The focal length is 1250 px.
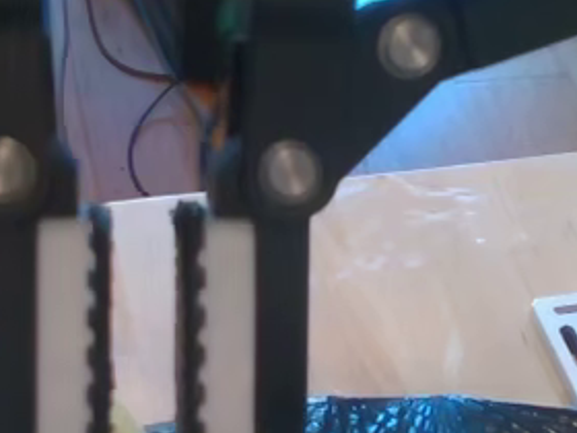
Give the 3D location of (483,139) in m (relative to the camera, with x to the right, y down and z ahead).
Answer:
(0.285, -0.113, 1.876)

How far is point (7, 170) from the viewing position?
0.440 ft

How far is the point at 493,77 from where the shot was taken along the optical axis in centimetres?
197.2

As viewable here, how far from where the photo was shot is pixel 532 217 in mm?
720

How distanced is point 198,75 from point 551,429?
4.649 feet

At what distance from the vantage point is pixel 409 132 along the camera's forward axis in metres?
1.868

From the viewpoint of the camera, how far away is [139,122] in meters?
1.836

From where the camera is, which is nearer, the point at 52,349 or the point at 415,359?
the point at 52,349

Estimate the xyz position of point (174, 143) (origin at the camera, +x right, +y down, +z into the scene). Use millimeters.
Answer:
(-166, -106, 1818)

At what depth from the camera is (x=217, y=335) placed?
14.1 cm

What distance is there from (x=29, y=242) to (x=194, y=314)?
0.020 meters

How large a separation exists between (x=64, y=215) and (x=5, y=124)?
1.2 cm

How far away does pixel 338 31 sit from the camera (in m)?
0.133

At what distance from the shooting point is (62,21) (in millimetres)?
1964

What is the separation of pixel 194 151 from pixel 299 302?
167.6 centimetres

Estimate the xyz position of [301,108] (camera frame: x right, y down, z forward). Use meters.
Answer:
(0.001, -0.012, 0.135)

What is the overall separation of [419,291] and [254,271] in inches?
21.25

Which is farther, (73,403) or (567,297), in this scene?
(567,297)

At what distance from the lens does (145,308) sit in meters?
0.649

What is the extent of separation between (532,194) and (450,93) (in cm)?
122.0

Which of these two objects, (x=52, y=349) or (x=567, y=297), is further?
(x=567, y=297)
